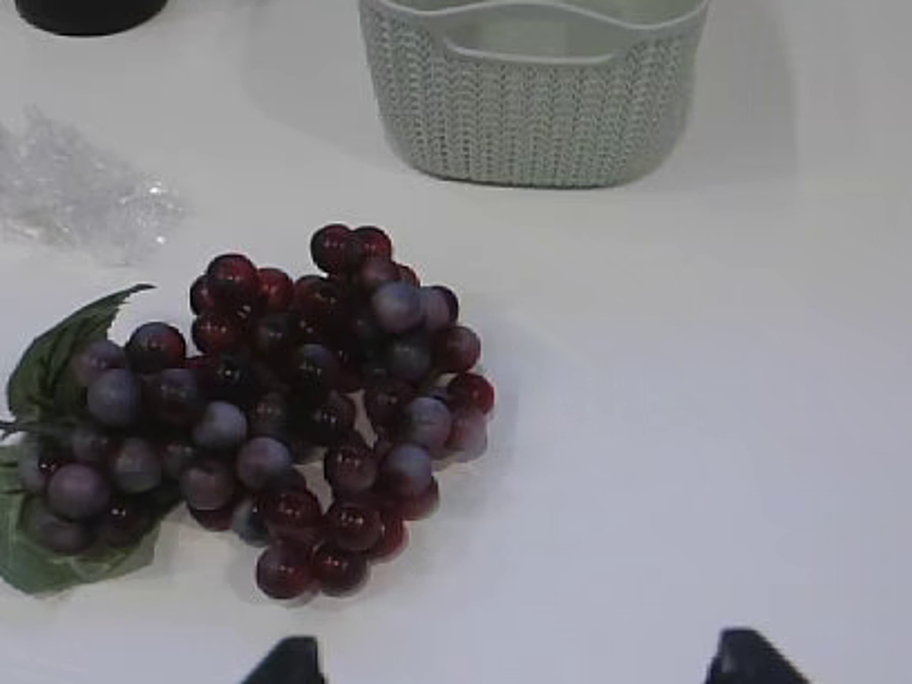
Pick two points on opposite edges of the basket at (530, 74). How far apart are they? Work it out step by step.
Actual size ~ 13.8 cm
Edge pixels: (369, 64), (694, 64)
Apparent size = 694 - 369 = 325 px
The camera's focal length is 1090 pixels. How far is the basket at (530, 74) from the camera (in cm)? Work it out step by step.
Depth = focal length * actual size / apparent size = 1090 * 13.8 / 325 = 46.3 cm
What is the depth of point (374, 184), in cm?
50.5
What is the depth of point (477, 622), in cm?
37.0
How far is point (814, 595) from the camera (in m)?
0.383
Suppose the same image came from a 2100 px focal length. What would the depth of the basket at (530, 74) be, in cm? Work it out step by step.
Depth = focal length * actual size / apparent size = 2100 * 13.8 / 325 = 89.2 cm
